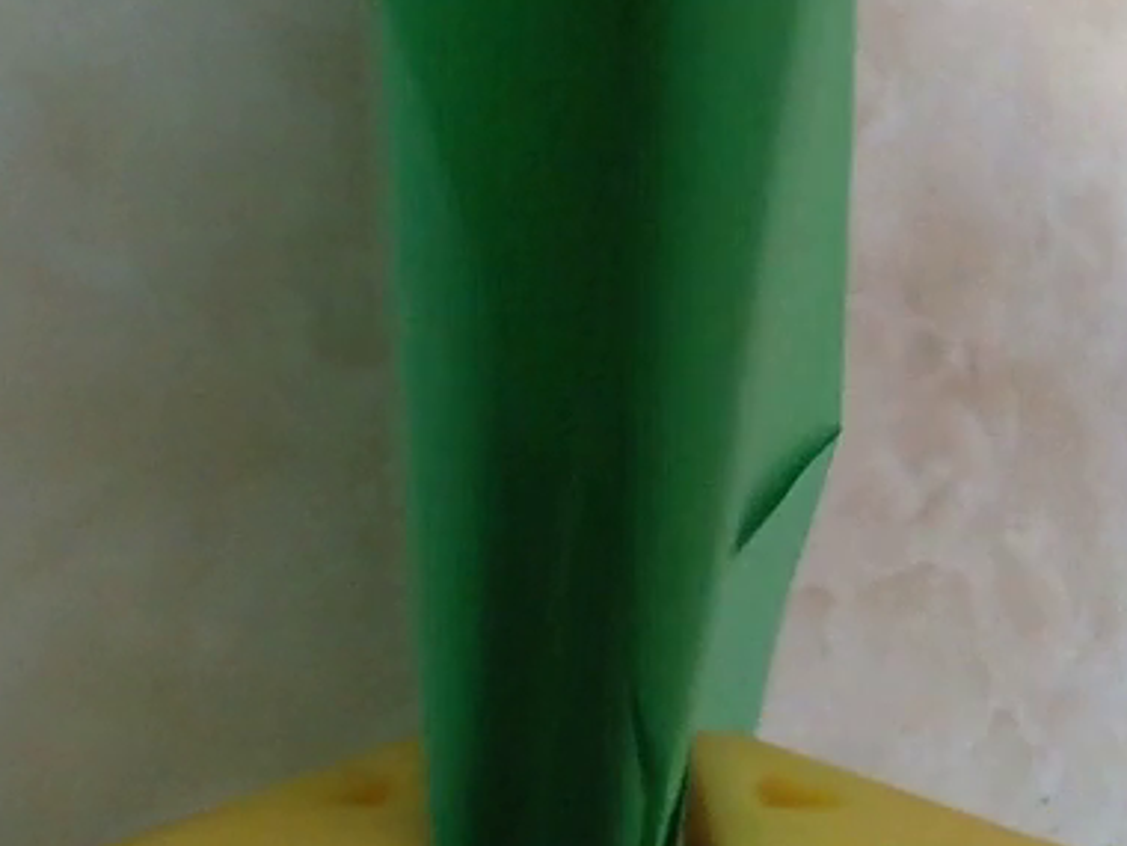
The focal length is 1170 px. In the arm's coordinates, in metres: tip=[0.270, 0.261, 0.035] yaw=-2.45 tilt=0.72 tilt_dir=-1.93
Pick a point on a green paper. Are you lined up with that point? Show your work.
Green paper: at (621, 221)
Where the gripper would land if lowered straight down: (399, 676)
Gap right in the picture ≈ 0.023 m
Gap up in the picture ≈ 0.045 m
Picture right, in the arm's axes = (cos(yaw), sin(yaw)) = (cos(-2.45), sin(-2.45)) = (-0.770, -0.638)
Picture up, in the arm's axes = (-sin(yaw), cos(yaw)) = (0.638, -0.770)
Move = gap right * picture right + gap up * picture up = 0.023 * (-0.770, -0.638) + 0.045 * (0.638, -0.770) = (0.011, -0.049) m
Target = tip + move = (0.270, 0.261) + (0.011, -0.049) = (0.281, 0.212) m
Length of the move = sqrt(0.011^2 + (-0.049)^2) = 0.050 m
Lined up (within 0.02 m)? 0.050 >= 0.02, so no
